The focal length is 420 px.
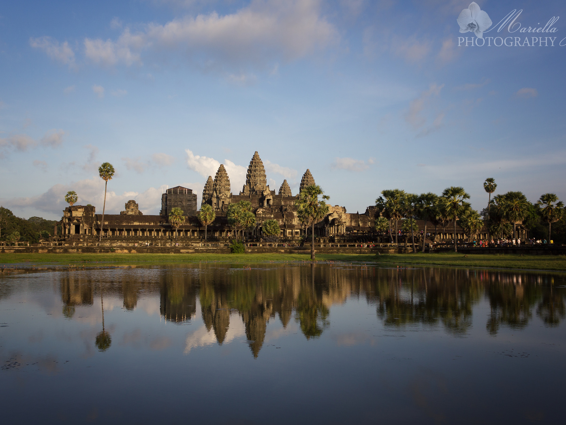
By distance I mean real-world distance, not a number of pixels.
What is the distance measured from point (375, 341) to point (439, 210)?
53055 mm

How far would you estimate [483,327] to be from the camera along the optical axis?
1220 centimetres

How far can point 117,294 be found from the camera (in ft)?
61.1

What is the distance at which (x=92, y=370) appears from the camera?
27.0 ft

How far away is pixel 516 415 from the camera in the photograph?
636 centimetres

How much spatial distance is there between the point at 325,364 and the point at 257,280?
1638 centimetres

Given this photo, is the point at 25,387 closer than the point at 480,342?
Yes

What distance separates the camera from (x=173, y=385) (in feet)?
24.5

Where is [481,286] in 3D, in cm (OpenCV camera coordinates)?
(1040, 386, 2206)

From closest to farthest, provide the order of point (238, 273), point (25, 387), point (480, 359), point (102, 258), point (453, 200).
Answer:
point (25, 387) → point (480, 359) → point (238, 273) → point (102, 258) → point (453, 200)

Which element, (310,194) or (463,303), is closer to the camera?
(463,303)

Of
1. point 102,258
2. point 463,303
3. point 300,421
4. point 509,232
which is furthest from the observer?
point 509,232

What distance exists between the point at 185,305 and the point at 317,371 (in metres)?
8.51

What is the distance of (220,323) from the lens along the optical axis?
41.4ft

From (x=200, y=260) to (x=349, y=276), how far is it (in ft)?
68.6

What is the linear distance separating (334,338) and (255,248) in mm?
51886

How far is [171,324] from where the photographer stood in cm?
1245

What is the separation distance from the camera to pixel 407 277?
2718cm

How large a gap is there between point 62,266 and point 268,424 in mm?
34764

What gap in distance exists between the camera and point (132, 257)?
49.1m

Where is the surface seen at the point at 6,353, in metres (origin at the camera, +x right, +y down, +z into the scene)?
(-6.24, 3.17, 9.41)

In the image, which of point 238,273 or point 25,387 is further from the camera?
point 238,273

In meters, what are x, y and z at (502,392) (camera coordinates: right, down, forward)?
(3.77, 3.09, 7.22)
